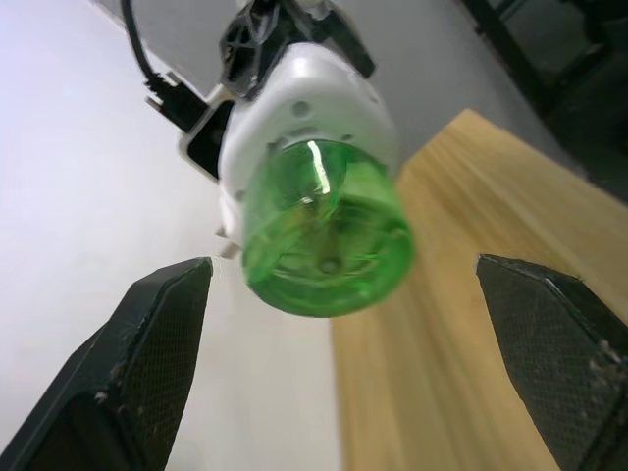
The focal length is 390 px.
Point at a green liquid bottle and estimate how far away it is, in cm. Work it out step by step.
Pixel: (330, 244)
Opposite edges: (328, 141), (328, 316)
Size in pixels = 316 − 141 = 175 px
True size ≈ 5.4 cm
Depth = focal length × true size / size in pixels = 390 × 5.4 / 175 = 12.0 cm
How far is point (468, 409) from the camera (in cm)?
30.9
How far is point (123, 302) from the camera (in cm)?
7.3
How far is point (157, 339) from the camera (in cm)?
6.8
